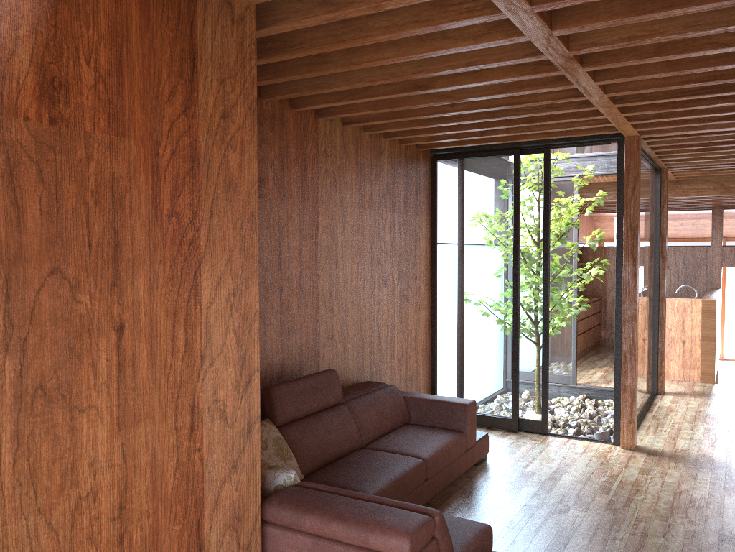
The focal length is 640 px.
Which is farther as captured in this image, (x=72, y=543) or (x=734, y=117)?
(x=734, y=117)

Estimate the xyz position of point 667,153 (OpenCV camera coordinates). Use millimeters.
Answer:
(2493, -1084, 5471)

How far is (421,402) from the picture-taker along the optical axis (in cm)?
429

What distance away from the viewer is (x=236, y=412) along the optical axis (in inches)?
83.8

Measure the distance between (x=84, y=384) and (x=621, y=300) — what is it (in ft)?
13.2

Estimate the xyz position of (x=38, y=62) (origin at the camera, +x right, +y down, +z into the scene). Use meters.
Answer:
(-0.80, -0.51, 1.51)

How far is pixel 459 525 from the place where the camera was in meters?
2.67

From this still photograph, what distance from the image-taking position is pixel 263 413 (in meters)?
3.55

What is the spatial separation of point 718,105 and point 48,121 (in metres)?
3.52

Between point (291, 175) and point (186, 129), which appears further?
point (291, 175)

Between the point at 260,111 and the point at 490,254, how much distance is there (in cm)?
244

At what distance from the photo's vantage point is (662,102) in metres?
3.77

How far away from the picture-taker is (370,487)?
3.11 metres

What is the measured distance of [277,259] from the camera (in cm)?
364

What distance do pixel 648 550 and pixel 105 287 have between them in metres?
2.81

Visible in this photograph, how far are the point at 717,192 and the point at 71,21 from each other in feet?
24.3

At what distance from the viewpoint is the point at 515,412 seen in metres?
5.14

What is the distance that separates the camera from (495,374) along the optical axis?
206 inches

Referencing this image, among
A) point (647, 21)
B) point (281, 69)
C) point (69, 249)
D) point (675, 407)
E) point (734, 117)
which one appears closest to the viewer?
point (69, 249)

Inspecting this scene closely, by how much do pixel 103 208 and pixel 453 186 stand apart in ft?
13.0

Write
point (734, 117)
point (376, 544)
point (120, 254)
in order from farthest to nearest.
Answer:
1. point (734, 117)
2. point (376, 544)
3. point (120, 254)

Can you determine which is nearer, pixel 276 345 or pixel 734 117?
pixel 276 345

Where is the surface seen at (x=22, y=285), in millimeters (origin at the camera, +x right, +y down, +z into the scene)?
(-828, 14, 1483)
